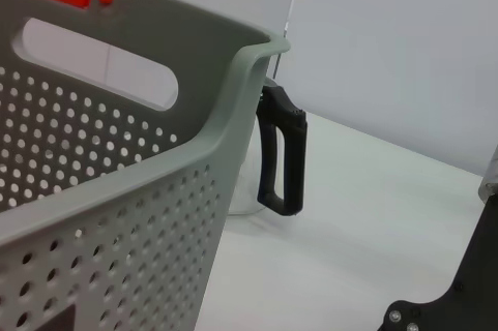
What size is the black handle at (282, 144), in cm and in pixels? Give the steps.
Actual size ≈ 10.9 cm
Endpoints: (282, 87), (282, 214)
Apparent size = 214 − 87 = 127 px
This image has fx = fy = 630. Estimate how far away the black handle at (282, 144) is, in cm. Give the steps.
Depth = focal length × actual size / apparent size = 630 × 10.9 / 127 = 54.1 cm
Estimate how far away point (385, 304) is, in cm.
48.7
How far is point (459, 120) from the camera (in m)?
0.894
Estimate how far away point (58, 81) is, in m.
0.373
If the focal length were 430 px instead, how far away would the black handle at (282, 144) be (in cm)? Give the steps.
Depth = focal length × actual size / apparent size = 430 × 10.9 / 127 = 36.9 cm
